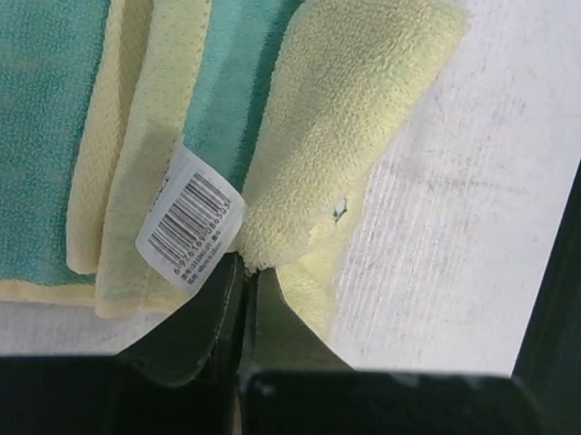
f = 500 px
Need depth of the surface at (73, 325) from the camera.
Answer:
around 16.6 cm
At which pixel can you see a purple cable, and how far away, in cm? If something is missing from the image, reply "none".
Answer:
none
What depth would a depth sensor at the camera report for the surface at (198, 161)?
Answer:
around 13.2 cm
